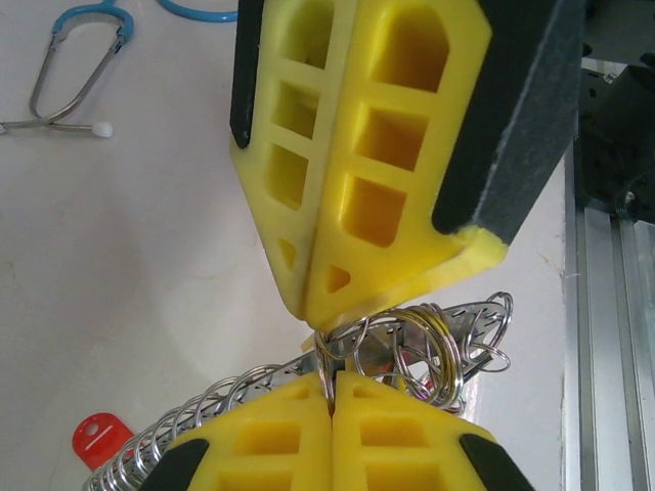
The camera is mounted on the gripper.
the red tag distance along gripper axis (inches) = 2.7
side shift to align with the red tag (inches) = left 4.6
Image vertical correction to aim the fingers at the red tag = down
